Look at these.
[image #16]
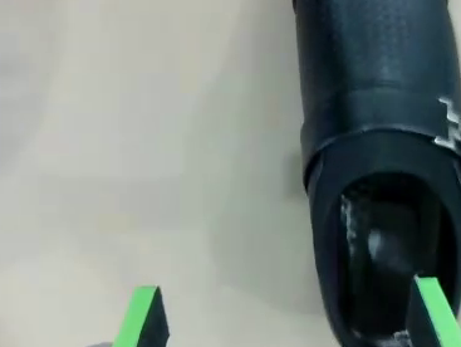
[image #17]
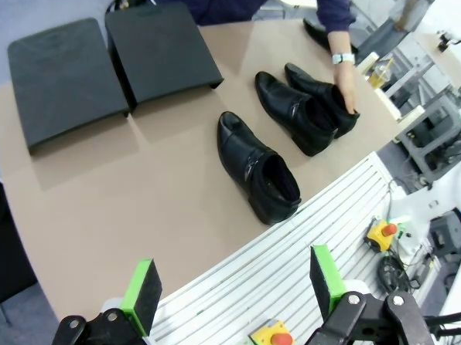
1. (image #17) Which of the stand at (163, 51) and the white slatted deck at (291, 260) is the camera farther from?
That would be the white slatted deck.
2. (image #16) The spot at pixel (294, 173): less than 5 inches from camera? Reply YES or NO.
NO
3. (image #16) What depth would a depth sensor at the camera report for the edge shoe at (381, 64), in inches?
Close to 7.3 inches.
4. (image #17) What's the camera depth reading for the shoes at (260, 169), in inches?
I'd say 20.5 inches.
